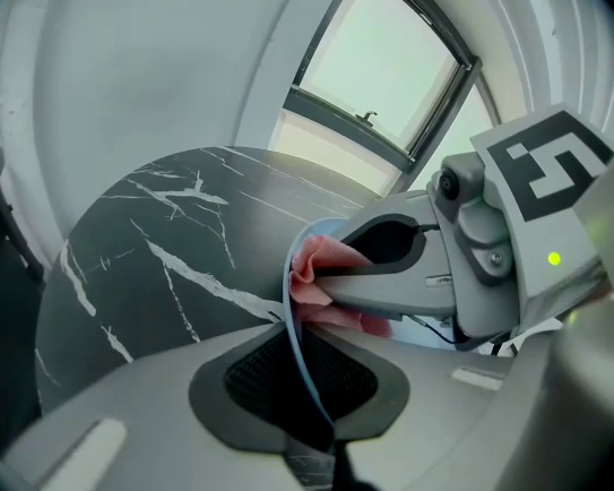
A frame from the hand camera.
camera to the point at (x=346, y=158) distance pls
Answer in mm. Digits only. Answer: 878
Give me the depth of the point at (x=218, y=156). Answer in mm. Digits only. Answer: 281
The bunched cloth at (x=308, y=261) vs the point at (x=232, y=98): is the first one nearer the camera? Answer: Yes
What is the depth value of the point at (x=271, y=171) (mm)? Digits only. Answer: 327
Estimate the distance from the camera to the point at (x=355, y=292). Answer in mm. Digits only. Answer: 98
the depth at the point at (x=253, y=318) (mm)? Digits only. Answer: 111
